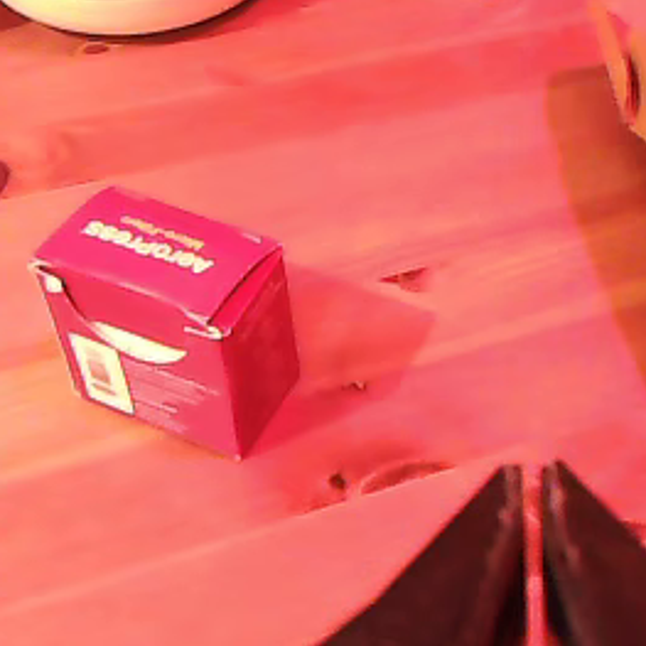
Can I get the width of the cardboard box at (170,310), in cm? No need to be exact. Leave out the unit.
9
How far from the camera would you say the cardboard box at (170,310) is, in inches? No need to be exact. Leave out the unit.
13
